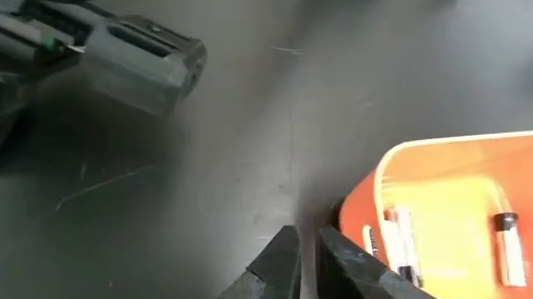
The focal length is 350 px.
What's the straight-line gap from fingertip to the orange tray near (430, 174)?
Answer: 15.4 centimeters.
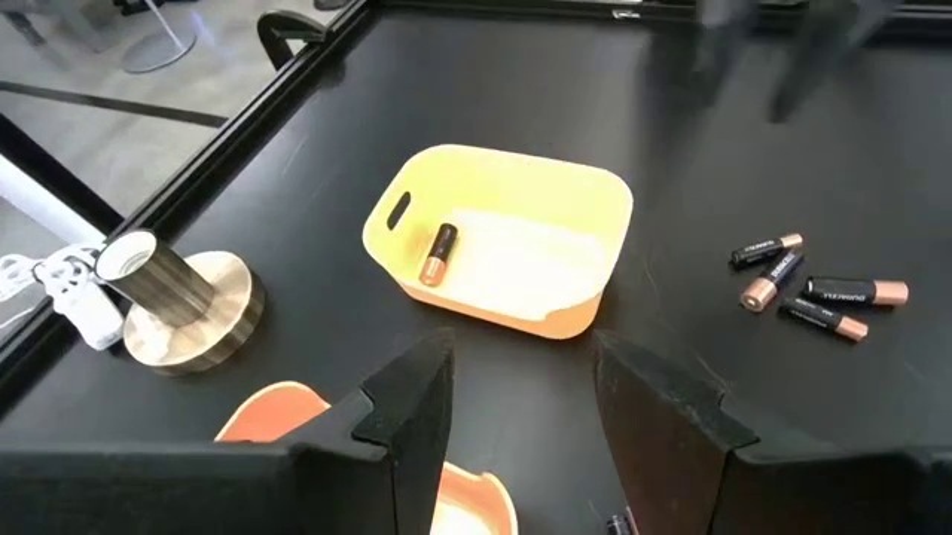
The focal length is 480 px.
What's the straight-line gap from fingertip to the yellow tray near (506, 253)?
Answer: 25.6 centimeters.
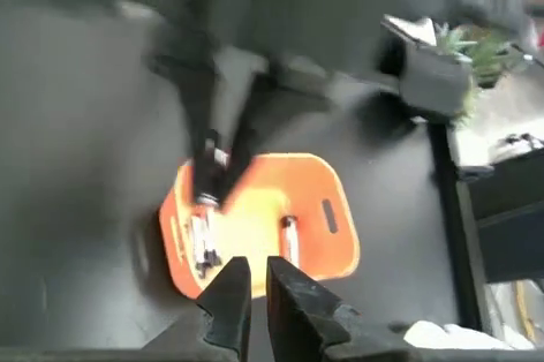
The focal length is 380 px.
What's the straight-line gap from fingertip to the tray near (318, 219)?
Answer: 26.4 centimeters.
